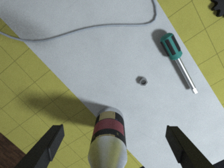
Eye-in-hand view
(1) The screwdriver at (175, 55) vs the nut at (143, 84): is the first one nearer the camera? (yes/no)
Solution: Yes
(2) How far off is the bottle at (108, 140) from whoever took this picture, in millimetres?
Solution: About 186 millimetres
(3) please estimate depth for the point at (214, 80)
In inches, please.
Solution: About 9.8 inches
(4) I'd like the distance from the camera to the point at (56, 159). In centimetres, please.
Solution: About 32.0 centimetres
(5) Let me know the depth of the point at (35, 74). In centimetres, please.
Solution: About 25.3 centimetres
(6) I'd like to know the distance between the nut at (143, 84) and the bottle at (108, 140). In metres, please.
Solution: About 0.115 metres
